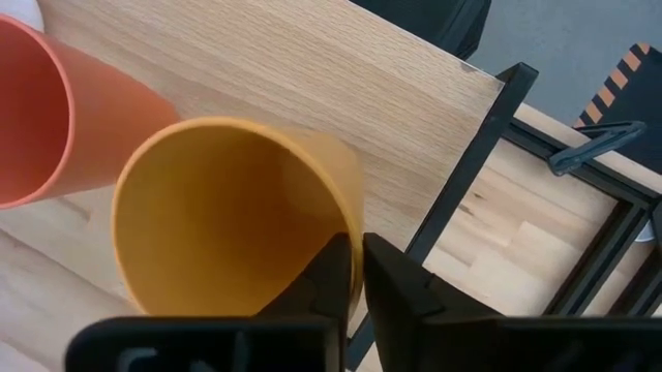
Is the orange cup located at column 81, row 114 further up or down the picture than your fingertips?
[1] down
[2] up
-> [2] up
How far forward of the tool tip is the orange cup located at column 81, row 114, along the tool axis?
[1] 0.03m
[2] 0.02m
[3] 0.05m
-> [3] 0.05m
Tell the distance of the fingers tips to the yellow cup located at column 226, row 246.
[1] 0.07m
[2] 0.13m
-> [1] 0.07m
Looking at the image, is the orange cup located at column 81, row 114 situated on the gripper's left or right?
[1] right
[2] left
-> [2] left
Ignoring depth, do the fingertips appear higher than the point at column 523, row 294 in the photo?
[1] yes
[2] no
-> [1] yes
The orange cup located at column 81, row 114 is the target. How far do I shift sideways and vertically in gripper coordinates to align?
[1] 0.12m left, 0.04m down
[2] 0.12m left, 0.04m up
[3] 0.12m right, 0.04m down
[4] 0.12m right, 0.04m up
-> [2] 0.12m left, 0.04m up
